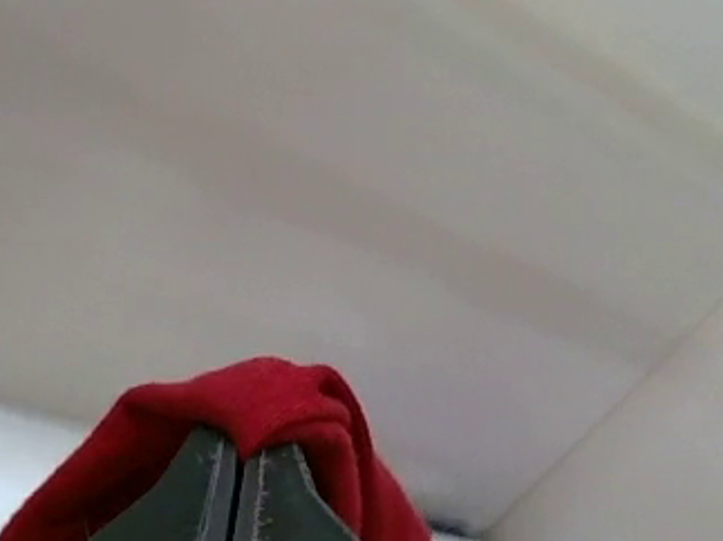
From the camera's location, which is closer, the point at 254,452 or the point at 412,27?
the point at 254,452

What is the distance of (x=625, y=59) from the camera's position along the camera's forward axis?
88.2 cm

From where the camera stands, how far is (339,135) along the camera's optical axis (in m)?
0.800

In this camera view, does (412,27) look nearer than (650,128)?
Yes

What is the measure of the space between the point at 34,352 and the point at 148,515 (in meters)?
0.816

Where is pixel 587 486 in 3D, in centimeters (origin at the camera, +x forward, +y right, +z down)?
(114.8, 29.1, 28.1)

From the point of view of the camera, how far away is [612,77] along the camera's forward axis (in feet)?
2.919

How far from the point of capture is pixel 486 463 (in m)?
1.143

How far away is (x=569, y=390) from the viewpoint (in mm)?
1093

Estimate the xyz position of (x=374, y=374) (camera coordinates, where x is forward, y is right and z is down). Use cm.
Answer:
(99.4, 1.4, 11.8)

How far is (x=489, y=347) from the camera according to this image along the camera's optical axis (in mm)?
1013

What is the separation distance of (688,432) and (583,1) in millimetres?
531

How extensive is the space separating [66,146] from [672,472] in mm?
786

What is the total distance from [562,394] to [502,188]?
1.081ft

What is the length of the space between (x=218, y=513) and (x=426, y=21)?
27.87 inches

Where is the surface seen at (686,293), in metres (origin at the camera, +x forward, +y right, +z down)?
(1.041, 0.369, 0.029)

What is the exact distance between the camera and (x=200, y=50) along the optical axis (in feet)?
2.364

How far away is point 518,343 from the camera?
102.0cm

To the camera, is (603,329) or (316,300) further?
(603,329)

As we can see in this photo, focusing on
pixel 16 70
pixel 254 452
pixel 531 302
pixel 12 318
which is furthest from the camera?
pixel 531 302

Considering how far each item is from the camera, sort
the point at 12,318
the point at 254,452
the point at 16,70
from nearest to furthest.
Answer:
1. the point at 254,452
2. the point at 16,70
3. the point at 12,318

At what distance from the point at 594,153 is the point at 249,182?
34.0 centimetres

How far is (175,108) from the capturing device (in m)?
0.743
